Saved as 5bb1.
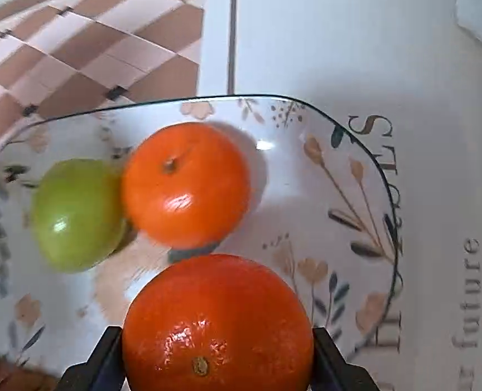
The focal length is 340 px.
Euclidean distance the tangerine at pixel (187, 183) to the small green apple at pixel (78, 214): 2.2 inches
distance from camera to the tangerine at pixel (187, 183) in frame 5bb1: 5.7 inches
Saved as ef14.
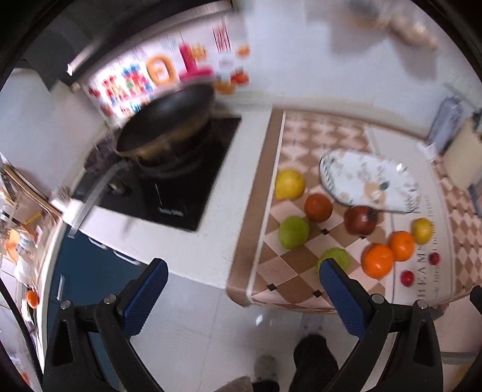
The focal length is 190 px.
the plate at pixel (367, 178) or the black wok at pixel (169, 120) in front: the plate
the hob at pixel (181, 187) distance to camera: 16.6 inches
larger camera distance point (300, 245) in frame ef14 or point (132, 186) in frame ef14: point (132, 186) in frame ef14
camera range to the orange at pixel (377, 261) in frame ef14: 9.2 inches
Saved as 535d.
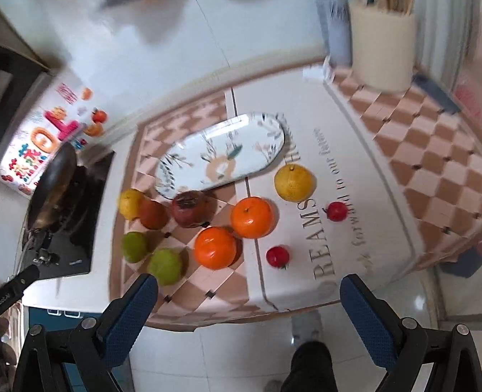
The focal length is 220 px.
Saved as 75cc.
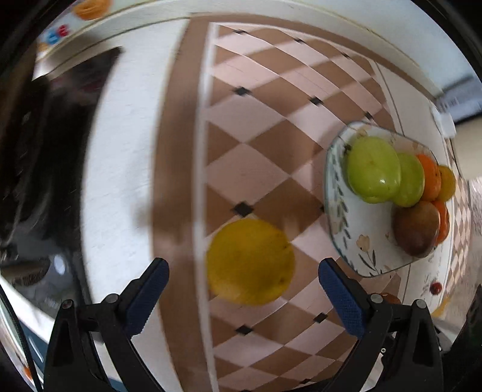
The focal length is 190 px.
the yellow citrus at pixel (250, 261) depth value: 3.9 inches
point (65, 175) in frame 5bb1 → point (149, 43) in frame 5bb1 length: 5.5 inches
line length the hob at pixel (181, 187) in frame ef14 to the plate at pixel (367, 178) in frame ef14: 17.2 inches
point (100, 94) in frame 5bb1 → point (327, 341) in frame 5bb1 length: 8.8 inches
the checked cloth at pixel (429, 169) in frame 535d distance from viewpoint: 10.3 inches
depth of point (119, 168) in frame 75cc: 5.7 inches
